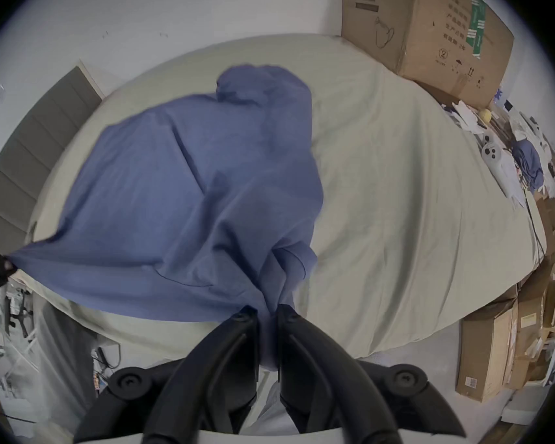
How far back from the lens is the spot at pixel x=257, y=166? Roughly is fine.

8 inches

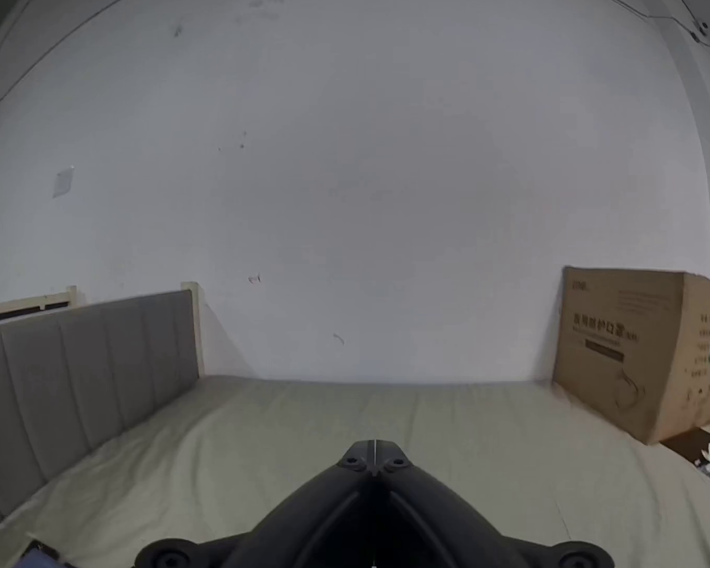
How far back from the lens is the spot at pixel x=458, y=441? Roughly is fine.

25 inches

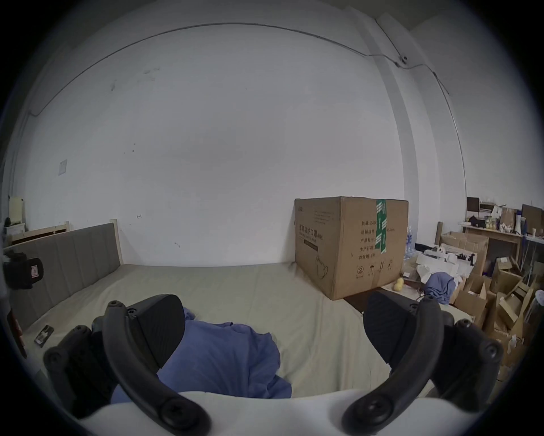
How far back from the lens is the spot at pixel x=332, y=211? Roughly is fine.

28 inches

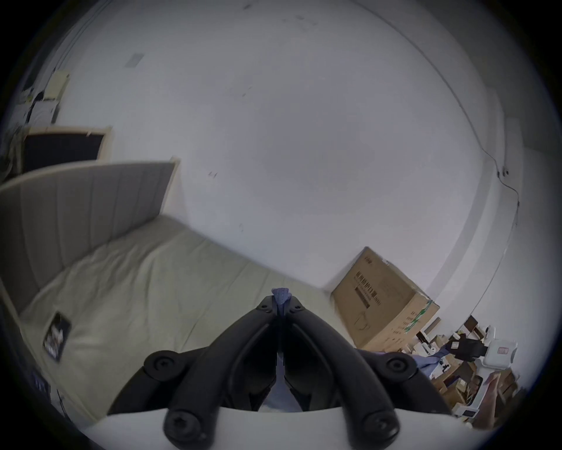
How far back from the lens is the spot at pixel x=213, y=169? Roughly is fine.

38 inches

